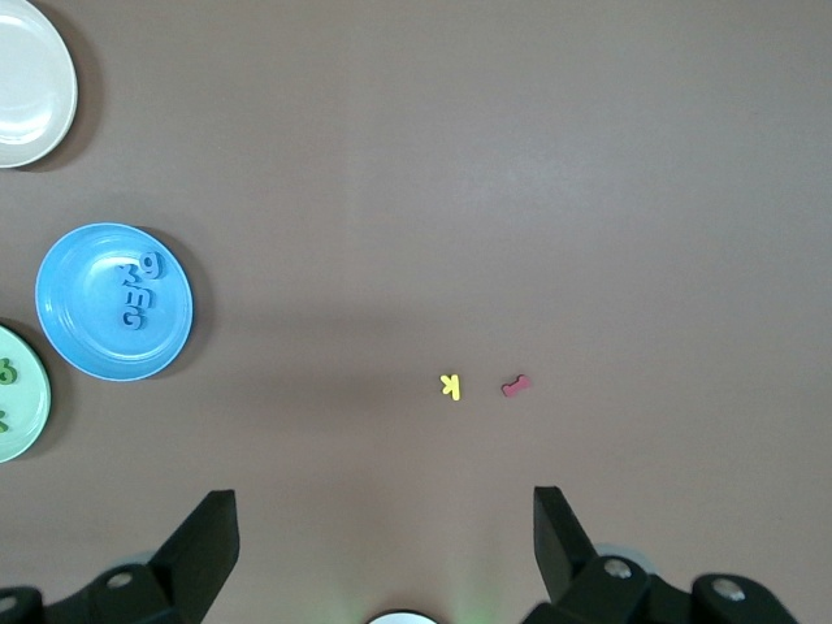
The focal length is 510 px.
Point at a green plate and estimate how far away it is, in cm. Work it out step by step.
Position in the image: (20, 389)
Edge pixels: (25, 451), (26, 342)
Size in pixels = √((26 − 25)² + (451 − 342)²) = 109 px
Real size ≈ 14.8 cm
Depth = focal length × real size / size in pixels = 510 × 14.8 / 109 = 69.2 cm
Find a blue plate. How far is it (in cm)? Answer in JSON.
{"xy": [83, 333], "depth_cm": 63.7}
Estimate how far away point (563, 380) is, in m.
0.637
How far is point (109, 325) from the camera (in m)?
0.638
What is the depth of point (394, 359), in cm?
64.1
